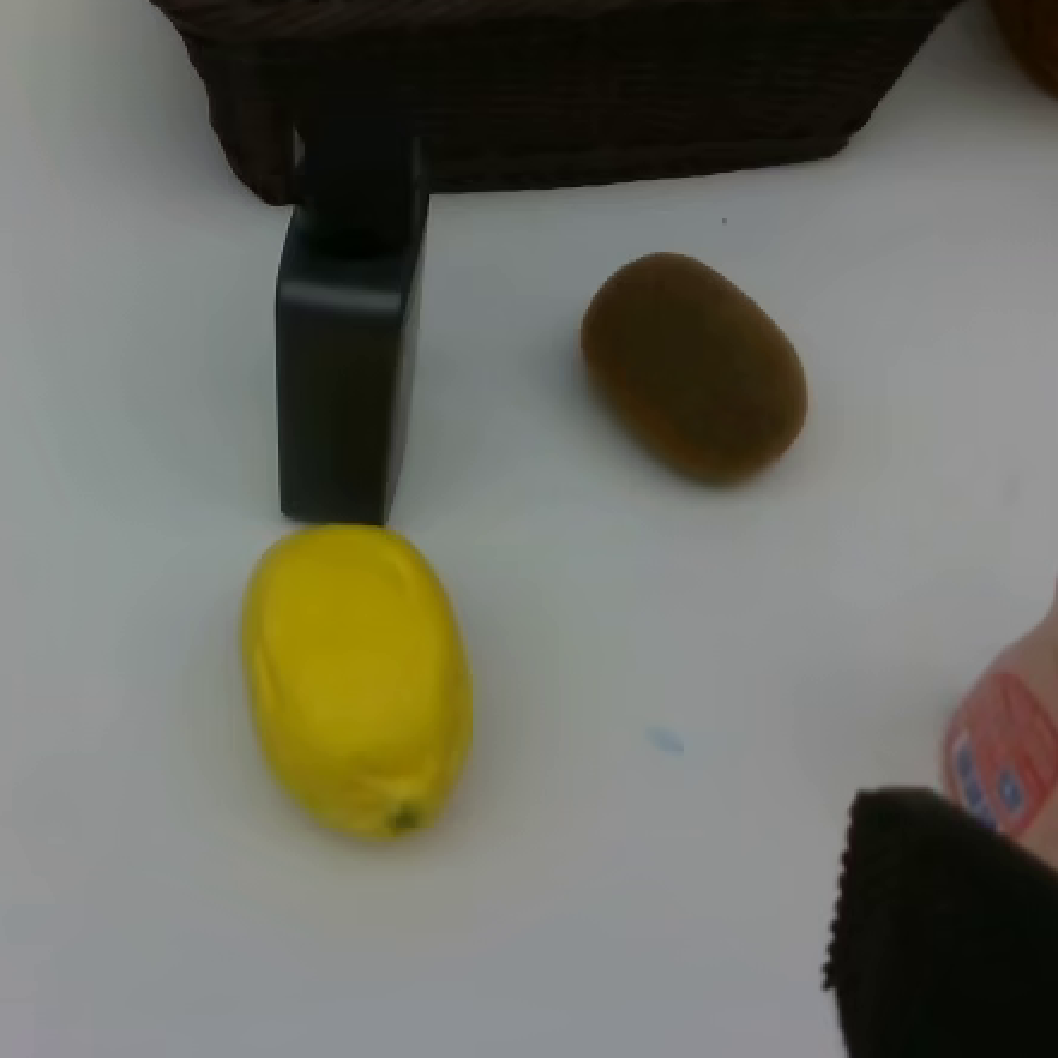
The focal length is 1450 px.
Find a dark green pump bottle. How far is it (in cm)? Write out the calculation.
Position in the image: (349, 361)
Opposite edges: (277, 299), (418, 311)
Size in pixels = √((418 − 277)² + (311 − 299)²) = 142 px
True size ≈ 3.5 cm
Distance = focal length × true size ÷ size in pixels = 1450 × 3.5 ÷ 142 = 35.7 cm
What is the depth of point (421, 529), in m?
0.44
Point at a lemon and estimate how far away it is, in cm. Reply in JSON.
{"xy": [358, 677], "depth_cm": 36.3}
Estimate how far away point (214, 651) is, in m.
0.41
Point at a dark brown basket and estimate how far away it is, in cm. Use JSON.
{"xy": [560, 49], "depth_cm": 47.1}
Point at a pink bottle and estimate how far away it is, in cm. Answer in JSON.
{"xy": [1018, 749], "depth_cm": 35.9}
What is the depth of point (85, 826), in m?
0.38
